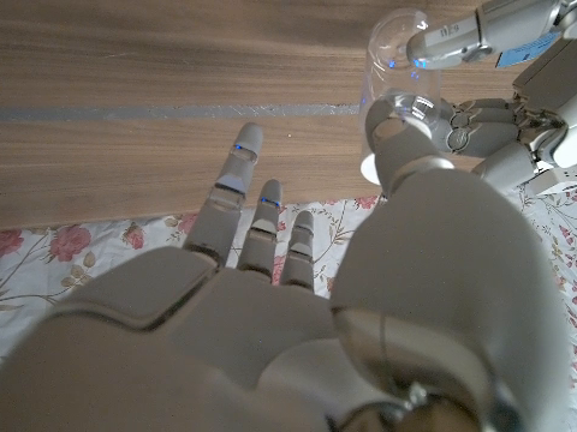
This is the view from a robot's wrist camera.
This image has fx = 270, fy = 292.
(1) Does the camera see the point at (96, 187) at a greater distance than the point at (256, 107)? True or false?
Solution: true
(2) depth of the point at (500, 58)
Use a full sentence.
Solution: Looking through the camera, the point at (500, 58) is about 0.310 m away.
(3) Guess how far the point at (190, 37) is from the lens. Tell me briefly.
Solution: The point at (190, 37) is at a depth of 0.261 m.
